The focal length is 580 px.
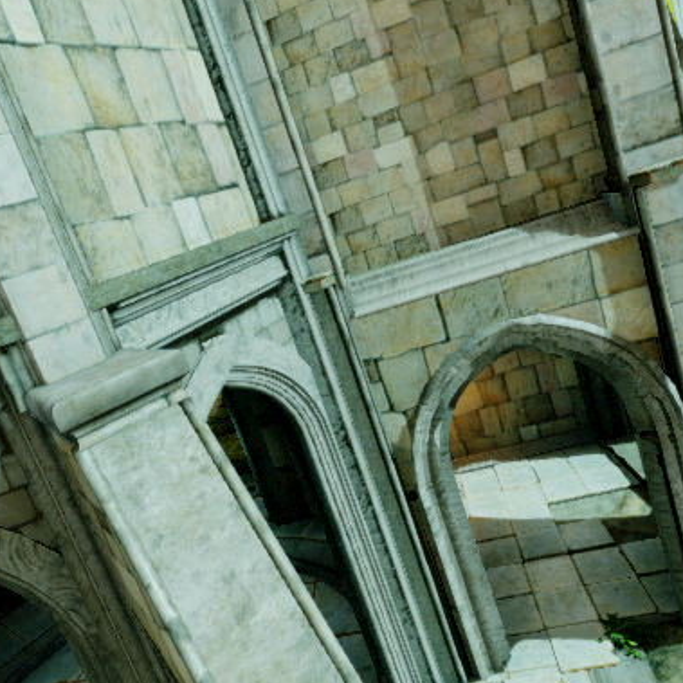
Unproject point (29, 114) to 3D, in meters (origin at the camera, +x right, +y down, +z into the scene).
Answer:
(-2.59, -1.88, 4.51)

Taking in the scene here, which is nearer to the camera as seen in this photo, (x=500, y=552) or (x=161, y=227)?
(x=161, y=227)

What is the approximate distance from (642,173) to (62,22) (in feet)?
20.1

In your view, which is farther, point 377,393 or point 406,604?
point 406,604

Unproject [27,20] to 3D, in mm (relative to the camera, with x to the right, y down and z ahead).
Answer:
(-2682, -2735, 4614)

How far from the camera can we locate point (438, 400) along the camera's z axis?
7.66m

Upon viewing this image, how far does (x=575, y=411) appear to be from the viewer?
1394 centimetres

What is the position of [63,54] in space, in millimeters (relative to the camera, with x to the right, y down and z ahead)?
(-2492, -2563, 4875)

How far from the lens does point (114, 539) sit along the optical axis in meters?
3.91

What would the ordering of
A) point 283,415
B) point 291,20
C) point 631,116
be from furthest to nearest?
point 283,415, point 291,20, point 631,116

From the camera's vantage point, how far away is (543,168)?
7288 mm

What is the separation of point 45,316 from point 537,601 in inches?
351

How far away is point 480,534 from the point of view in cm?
1179

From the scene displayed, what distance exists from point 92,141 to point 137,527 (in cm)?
351

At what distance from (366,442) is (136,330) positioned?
3.78 meters

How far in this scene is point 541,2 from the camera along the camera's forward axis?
6785mm

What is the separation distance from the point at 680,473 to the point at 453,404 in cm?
288

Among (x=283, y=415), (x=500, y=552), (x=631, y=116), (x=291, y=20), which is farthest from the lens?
(x=500, y=552)

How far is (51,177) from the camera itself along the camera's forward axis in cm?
460

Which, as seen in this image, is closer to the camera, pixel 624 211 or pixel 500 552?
pixel 624 211

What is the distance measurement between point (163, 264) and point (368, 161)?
11.3ft

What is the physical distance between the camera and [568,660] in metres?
8.58

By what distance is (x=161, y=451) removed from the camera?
361cm
